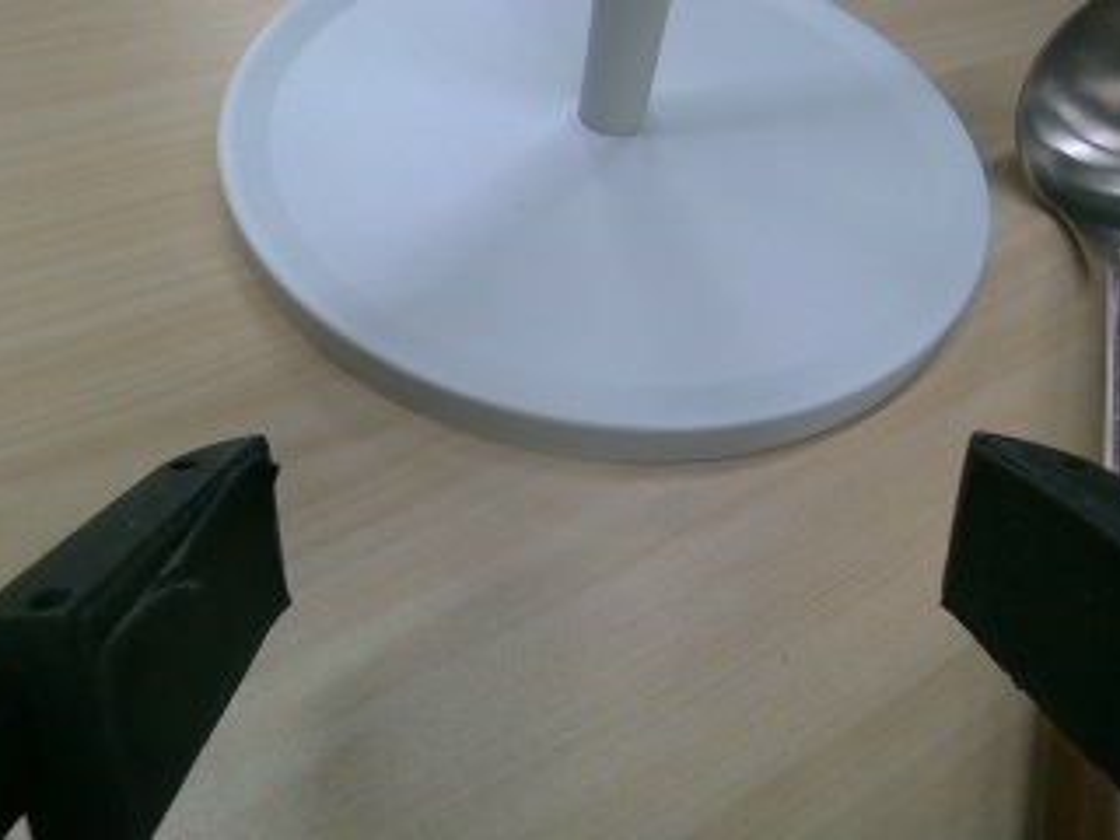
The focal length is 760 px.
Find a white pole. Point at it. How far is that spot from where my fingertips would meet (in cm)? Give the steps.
Where the fingertips would meet: at (609, 464), depth: about 11.2 cm
White pole: at (617, 61), depth: about 18.6 cm
Ahead = object depth - fingertip depth = 18.6 - 11.2 = 7.4 cm
Right of the fingertips: about 0.9 cm
Down from the fingertips: about -9.5 cm
Straight-line distance = sqrt(ahead^2 + right^2 + down^2) = sqrt(7.4^2 + 0.9^2 + (-9.5)^2) = 12.1 cm
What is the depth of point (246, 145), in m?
0.185
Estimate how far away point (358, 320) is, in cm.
15.8
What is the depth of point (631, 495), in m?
0.154
